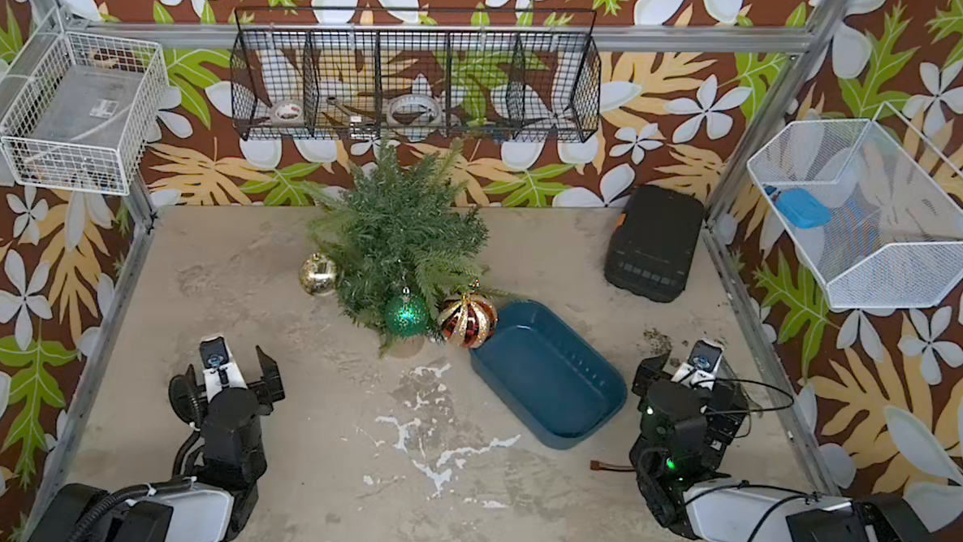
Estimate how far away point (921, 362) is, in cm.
76.6
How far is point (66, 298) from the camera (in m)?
1.00
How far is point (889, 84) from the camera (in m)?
0.83
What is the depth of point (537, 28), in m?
0.95
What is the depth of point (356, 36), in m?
0.94
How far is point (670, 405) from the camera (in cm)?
69.2
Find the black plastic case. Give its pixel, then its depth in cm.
(654, 237), 115.0 cm
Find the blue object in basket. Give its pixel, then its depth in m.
(801, 207), 0.877 m
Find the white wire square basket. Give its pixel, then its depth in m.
(81, 110), 0.875 m
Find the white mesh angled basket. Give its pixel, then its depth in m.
(904, 226), 0.795 m
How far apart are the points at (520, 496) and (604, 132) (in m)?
0.68
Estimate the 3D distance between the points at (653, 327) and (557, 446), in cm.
30.8
